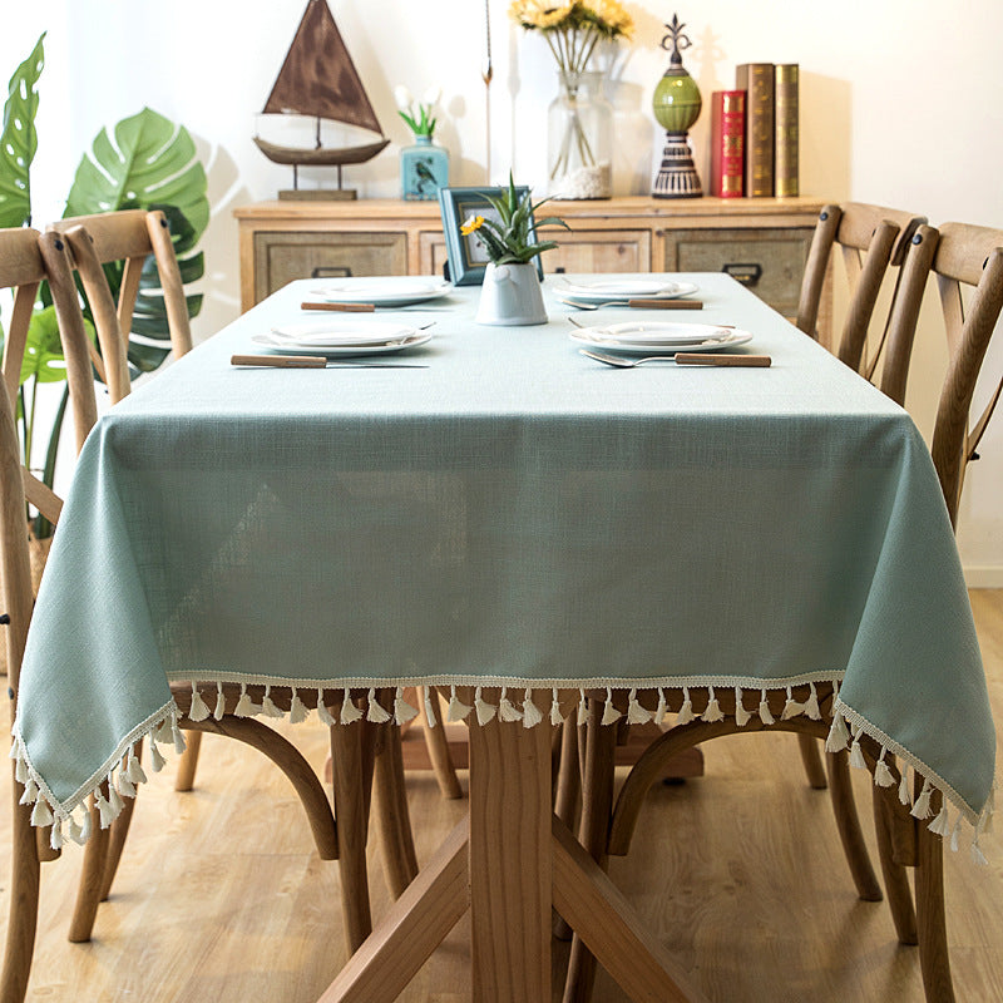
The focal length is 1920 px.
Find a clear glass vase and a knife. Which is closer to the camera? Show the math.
Clear glass vase: pixel (579, 138), depth ~ 385.3 cm
Knife: pixel (315, 362), depth ~ 216.8 cm
Comparison: 216.8 < 385.3
Closer: knife
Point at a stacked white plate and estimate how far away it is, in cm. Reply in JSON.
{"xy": [341, 337], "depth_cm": 224.0}
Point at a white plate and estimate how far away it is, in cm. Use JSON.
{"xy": [340, 349], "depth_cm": 220.3}
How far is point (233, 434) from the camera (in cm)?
191.7
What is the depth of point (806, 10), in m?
3.93
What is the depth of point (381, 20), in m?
3.97
